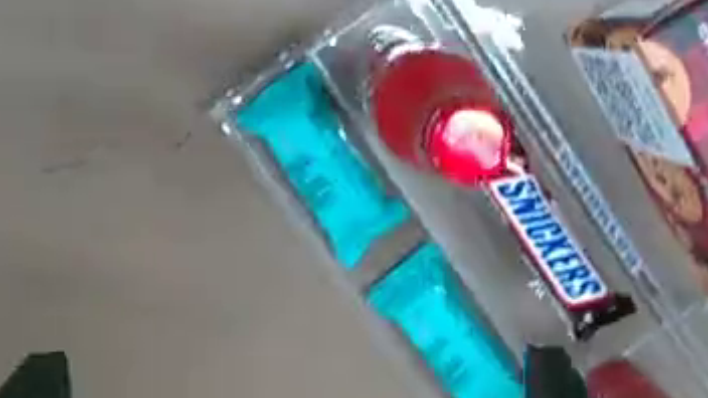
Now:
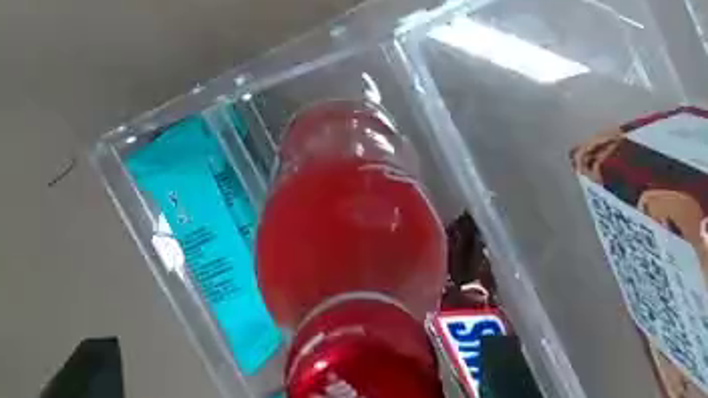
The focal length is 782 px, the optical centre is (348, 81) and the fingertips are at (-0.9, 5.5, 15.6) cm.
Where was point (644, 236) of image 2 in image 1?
[613, 66]
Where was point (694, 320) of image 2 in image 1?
[649, 107]
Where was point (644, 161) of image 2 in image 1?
[606, 23]
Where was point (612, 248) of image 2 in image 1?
[599, 89]
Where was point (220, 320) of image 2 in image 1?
[325, 223]
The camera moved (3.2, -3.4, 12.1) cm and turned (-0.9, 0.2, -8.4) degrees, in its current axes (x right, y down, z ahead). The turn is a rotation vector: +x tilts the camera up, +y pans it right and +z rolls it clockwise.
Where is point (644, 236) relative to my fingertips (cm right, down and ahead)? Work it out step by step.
Same point in image 1: (613, 66)
Lens distortion: small
With the camera's turn undone = (613, 66) rotated by (0.9, -0.2, 8.4) degrees = (610, 92)
Parallax in y = 92 - 236 = -144 px
Pixels from centre = 92 - 81 = 11 px
Depth = (focal length * move down - pixels from centre * move ahead) / parallax = (782 * (-3.4) - 11 * 12.1) / (-144) = (-2658.8 - 133.1) / (-144) = -2791.9 / (-144) = 19.4 cm
Right of the camera = (x - centre x) * depth / focal length = (644 - 348) * 19.4 / 782 = 7.3 cm
Down from the camera = (y - centre y) * depth / focal length = (236 - 81) * 19.4 / 782 = 3.8 cm
Offset = (right, down, depth) - fingertips = (7.3, 3.8, 19.4) - (-0.9, 5.5, 15.6) = (8.2, -1.7, 3.8) cm
Between the fingers? no
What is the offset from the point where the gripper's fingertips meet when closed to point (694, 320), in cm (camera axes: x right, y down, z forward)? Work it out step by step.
Same point in image 1: (649, 107)
Lens distortion: small
With the camera's turn undone = (649, 107) rotated by (0.9, -0.2, 8.4) degrees = (640, 138)
Parallax in y = 138 - 320 = -182 px
Pixels from centre = 138 - 81 = 57 px
Depth = (focal length * move down - pixels from centre * move ahead) / parallax = (782 * (-3.4) - 57 * 12.1) / (-182) = (-2658.8 - 689.7) / (-182) = -3348.5 / (-182) = 18.4 cm
Right of the camera = (x - centre x) * depth / focal length = (694 - 348) * 18.4 / 782 = 8.1 cm
Down from the camera = (y - centre y) * depth / focal length = (320 - 81) * 18.4 / 782 = 5.6 cm
Offset = (right, down, depth) - fingertips = (8.1, 5.6, 18.4) - (-0.9, 5.5, 15.6) = (9.0, 0.1, 2.8) cm
Between the fingers? no
